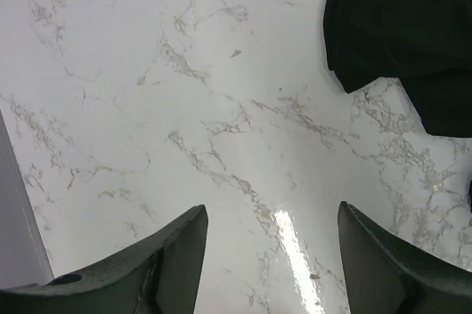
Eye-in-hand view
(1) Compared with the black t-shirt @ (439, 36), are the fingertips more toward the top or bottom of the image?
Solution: bottom
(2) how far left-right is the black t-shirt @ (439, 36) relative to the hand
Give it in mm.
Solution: right: 155 mm
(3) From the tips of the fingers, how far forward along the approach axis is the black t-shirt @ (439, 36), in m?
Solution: 0.220 m
